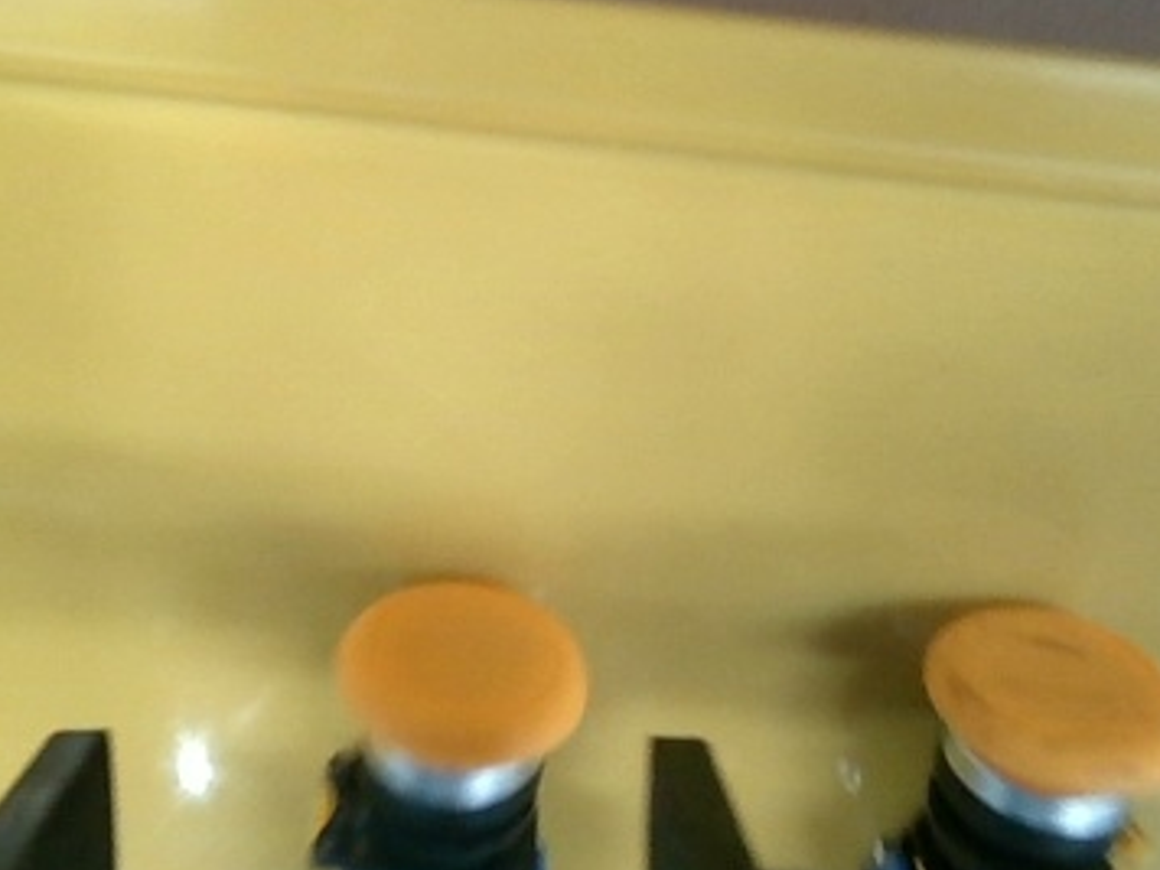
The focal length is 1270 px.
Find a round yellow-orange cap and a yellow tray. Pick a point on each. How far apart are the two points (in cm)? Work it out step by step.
Round yellow-orange cap: at (461, 676), depth ≈ 19.7 cm
Yellow tray: at (92, 317), depth ≈ 19.9 cm
Gap in the image plane ≈ 8.1 cm
Depth gap = 19.9 - 19.7 = 0.2 cm
Straight-line distance = √(gap in the image plane² + depth gap²) = √(8.1² + 0.2²) = 8.1 cm
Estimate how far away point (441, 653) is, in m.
0.200
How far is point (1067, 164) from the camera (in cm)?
16.1
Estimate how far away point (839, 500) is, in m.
0.207
